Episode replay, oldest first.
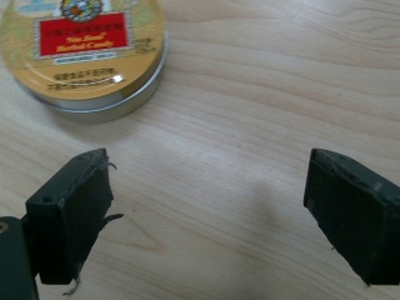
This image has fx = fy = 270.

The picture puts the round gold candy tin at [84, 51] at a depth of 108 millimeters.
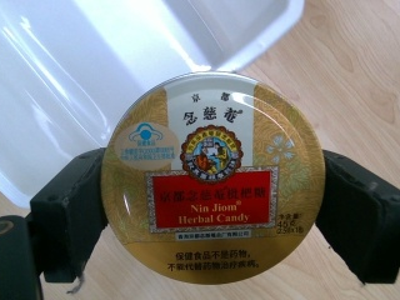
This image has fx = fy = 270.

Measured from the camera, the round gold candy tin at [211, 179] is 74 millimeters away.
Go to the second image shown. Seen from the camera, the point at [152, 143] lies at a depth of 71 millimeters.
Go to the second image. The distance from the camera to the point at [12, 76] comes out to 234 millimeters.
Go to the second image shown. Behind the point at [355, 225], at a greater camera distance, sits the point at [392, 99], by 195 millimeters.
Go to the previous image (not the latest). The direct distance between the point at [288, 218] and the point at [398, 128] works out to 75 millimeters.
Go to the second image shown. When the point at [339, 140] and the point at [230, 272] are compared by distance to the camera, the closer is the point at [230, 272].
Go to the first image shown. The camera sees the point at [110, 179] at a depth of 118 millimeters.
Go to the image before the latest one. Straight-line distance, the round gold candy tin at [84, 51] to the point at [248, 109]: 78 millimeters.
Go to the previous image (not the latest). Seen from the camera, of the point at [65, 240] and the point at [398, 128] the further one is the point at [398, 128].
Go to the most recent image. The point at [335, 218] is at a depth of 82 millimeters.
